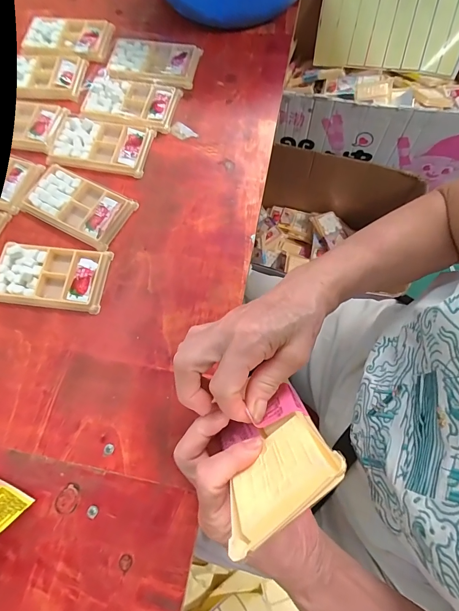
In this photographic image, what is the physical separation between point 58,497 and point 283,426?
0.859ft

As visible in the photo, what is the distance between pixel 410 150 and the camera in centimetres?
69.4

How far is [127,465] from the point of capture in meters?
0.34

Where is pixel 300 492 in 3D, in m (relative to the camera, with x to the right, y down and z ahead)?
(0.037, 0.099, 0.176)

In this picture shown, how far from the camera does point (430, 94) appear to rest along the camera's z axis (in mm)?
730

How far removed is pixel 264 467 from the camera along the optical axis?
210mm

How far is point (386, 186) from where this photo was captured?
0.76 m

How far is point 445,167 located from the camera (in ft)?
2.35

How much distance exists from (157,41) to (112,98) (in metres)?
0.13

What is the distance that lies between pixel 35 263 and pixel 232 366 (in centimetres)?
31.6

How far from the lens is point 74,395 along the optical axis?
367mm

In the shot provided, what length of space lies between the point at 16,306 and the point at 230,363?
1.038ft

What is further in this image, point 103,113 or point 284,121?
point 284,121

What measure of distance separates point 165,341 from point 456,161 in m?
0.72

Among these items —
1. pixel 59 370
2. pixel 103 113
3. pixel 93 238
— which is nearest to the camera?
pixel 59 370

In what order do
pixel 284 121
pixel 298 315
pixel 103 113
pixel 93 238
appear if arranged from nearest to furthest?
1. pixel 298 315
2. pixel 93 238
3. pixel 103 113
4. pixel 284 121

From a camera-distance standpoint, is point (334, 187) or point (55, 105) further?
point (334, 187)

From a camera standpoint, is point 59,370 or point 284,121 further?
point 284,121

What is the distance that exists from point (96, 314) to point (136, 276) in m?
0.07

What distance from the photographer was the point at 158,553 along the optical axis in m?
0.32

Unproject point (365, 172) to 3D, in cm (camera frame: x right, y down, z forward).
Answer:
(30.5, -29.7, 74.8)

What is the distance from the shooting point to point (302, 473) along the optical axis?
0.18 m

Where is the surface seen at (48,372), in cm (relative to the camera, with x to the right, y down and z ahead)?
(-20.3, 7.5, 37.5)
